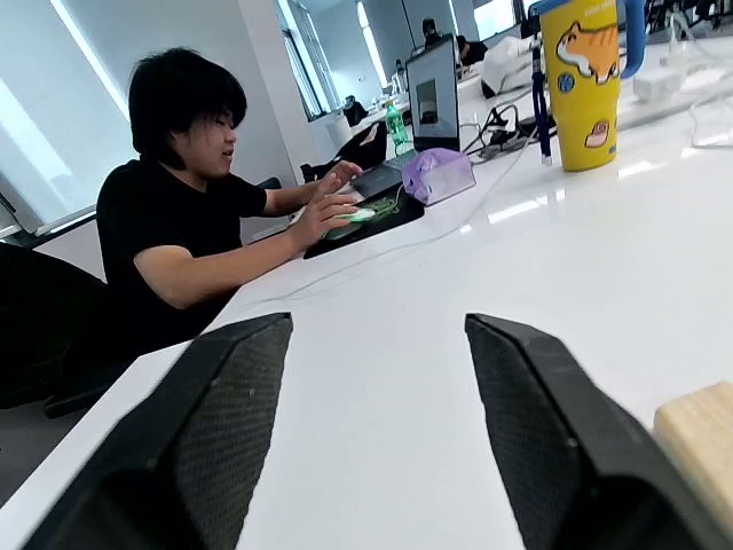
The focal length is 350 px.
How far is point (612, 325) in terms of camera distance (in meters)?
0.243

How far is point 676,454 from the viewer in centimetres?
15.3

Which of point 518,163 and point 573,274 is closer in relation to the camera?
point 573,274

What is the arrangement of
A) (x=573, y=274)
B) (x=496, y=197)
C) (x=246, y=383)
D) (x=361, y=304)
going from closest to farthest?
(x=246, y=383), (x=573, y=274), (x=361, y=304), (x=496, y=197)

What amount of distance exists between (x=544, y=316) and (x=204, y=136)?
791 millimetres

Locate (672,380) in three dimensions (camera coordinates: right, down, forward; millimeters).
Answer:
(167, 45, 194)

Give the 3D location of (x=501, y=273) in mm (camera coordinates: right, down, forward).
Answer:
(130, -27, 353)

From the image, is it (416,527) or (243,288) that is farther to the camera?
(243,288)

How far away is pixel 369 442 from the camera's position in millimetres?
240

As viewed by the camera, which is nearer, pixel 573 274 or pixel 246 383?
pixel 246 383

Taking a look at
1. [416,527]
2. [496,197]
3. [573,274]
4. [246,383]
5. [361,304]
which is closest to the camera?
[246,383]

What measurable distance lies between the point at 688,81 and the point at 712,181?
33.6cm

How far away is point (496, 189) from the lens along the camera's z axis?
0.564 meters

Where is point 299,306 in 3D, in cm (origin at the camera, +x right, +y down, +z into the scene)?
(-10.3, 1.0, 47.9)

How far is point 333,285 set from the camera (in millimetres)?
495

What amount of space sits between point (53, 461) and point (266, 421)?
18.25 inches

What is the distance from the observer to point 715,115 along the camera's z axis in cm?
46.9

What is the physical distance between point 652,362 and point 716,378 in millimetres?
30

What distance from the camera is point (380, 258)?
51.1 cm

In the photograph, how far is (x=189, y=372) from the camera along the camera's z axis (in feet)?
0.208

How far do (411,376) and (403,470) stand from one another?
0.079 m

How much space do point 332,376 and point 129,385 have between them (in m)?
0.331

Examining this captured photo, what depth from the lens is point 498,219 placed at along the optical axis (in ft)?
1.523
